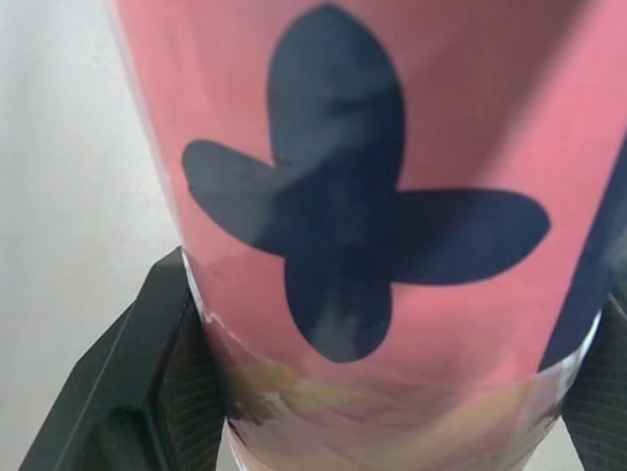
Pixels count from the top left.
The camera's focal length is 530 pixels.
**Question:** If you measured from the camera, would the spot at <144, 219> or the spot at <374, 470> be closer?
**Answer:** the spot at <374, 470>

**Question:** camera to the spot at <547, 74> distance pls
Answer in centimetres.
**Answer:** roughly 4.0 centimeters

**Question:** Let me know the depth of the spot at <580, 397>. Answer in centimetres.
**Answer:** roughly 7.1 centimeters

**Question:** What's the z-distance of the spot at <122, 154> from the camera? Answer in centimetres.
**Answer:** roughly 14.2 centimeters

